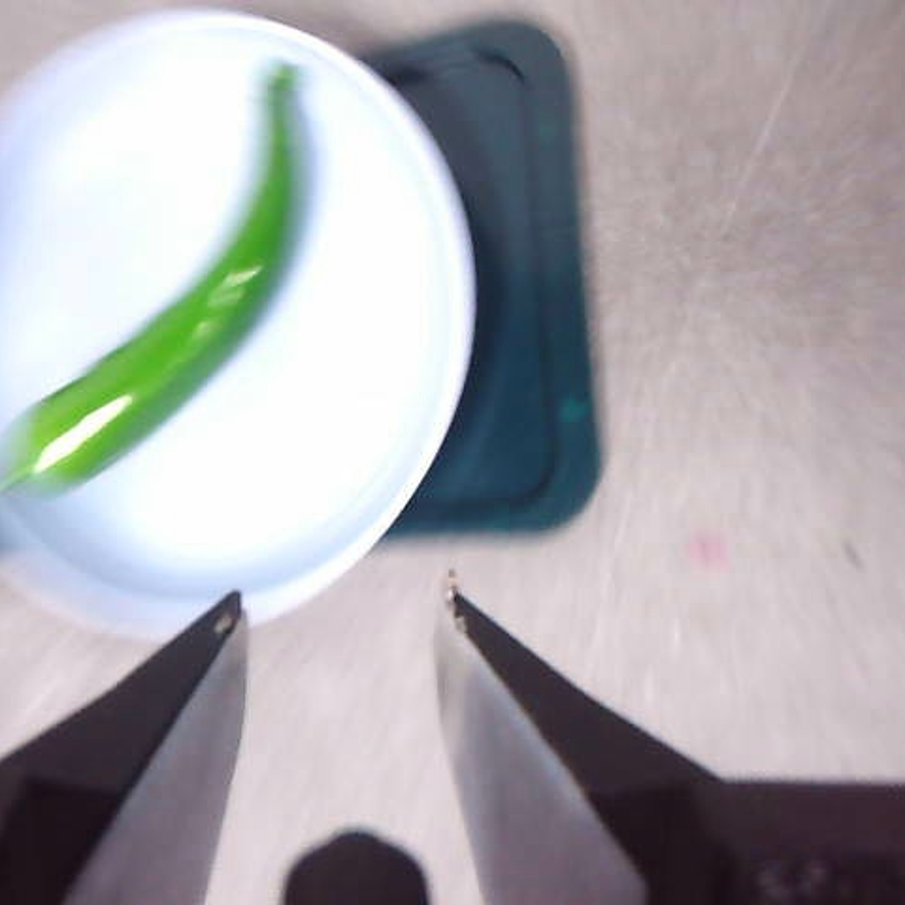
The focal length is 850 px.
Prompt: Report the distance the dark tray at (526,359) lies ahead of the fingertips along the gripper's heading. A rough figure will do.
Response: Roughly 0.14 m

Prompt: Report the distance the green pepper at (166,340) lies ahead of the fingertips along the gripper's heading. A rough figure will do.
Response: Roughly 0.15 m

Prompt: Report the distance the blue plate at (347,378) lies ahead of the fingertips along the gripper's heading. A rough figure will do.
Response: Roughly 0.16 m

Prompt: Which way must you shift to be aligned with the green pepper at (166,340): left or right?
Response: Left

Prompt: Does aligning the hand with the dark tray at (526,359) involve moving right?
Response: Yes

